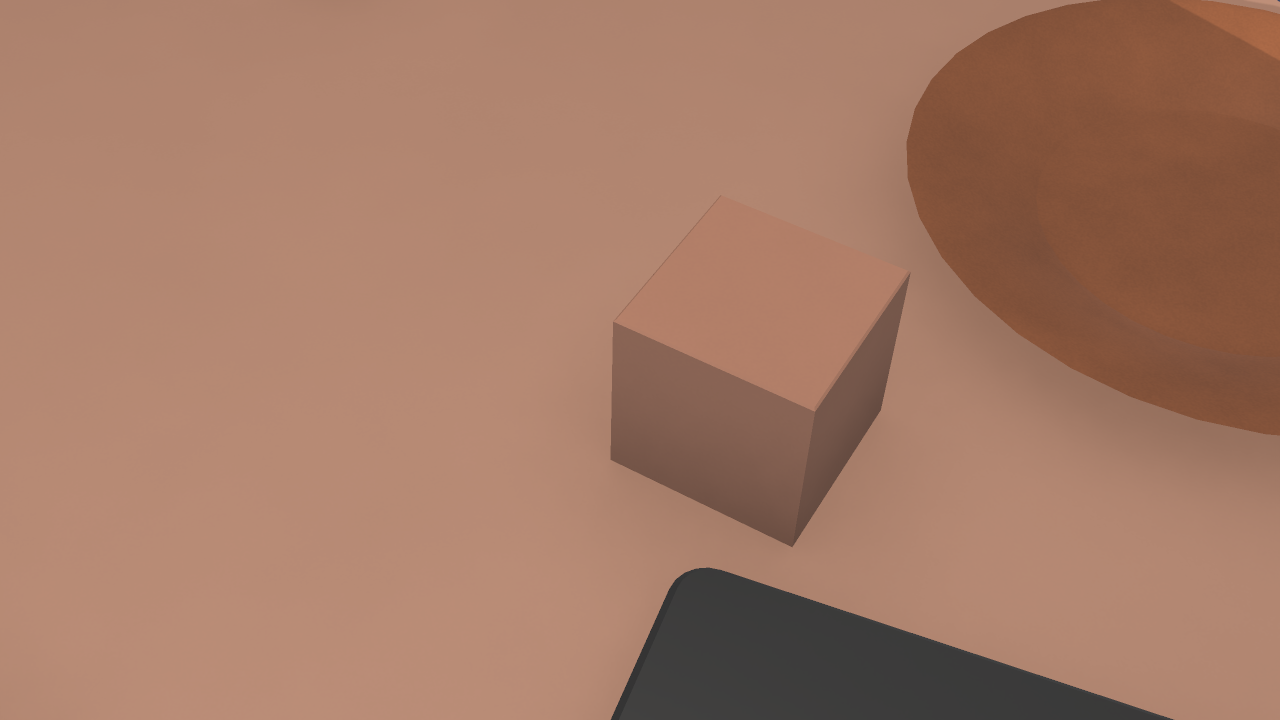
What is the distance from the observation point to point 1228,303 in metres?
0.421

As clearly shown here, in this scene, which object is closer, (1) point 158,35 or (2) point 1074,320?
(2) point 1074,320

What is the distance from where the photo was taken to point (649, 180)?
0.456m

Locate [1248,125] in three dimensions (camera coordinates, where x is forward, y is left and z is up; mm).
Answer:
(474, -188, 72)

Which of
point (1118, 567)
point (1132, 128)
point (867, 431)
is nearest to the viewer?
point (1118, 567)

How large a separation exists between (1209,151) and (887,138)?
97 mm

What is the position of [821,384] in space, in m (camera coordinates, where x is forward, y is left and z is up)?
(0.334, -0.039, -0.005)

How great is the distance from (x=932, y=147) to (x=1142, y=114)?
0.080 metres

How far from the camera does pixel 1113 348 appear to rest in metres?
0.396

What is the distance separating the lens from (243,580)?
1.170 feet

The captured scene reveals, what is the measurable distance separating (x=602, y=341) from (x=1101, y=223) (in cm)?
15.0

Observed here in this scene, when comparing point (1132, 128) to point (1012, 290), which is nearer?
point (1012, 290)

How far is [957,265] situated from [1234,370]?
76 millimetres

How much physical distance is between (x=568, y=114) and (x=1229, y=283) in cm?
20.0

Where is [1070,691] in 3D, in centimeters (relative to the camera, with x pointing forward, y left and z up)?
(32.9, -9.2, -7.1)

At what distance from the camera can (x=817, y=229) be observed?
0.443 metres

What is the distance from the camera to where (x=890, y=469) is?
384 mm

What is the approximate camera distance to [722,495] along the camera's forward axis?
368 mm

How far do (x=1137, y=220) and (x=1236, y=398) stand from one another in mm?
78

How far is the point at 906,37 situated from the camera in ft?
1.665

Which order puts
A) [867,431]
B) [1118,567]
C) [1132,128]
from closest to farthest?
[1118,567] < [867,431] < [1132,128]

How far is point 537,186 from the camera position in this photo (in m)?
0.453

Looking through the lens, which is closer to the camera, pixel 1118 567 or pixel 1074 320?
pixel 1118 567
